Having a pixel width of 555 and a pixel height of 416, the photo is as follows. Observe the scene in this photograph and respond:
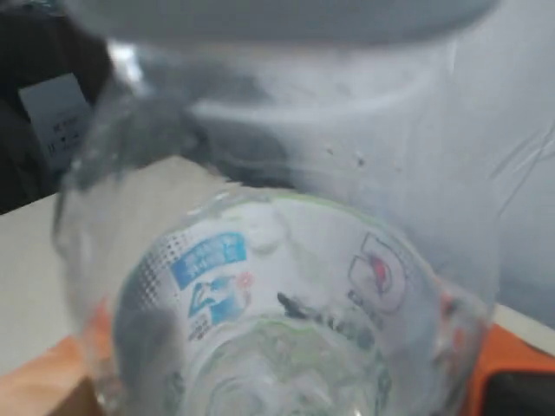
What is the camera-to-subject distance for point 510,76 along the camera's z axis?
0.511 meters

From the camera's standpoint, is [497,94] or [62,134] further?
[62,134]

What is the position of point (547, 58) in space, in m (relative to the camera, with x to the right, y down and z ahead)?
(0.299, -0.145, 0.476)

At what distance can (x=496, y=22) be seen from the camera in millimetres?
501

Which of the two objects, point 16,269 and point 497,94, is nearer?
point 497,94

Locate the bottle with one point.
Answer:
(277, 286)

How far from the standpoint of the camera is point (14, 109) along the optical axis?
4.637ft

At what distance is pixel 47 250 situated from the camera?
0.649 metres

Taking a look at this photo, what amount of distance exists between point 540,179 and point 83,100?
1.412 meters

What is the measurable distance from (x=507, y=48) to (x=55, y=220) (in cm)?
70.4

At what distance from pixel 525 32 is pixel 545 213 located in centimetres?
22.4

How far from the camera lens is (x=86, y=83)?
1486 millimetres

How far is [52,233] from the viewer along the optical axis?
0.685m

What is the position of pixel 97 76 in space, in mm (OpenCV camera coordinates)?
(-622, -395, 1500)

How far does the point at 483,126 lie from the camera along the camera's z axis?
0.557 meters

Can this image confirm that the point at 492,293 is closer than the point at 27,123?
Yes

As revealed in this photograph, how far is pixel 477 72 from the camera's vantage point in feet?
1.756

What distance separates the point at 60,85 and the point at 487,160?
1333 millimetres
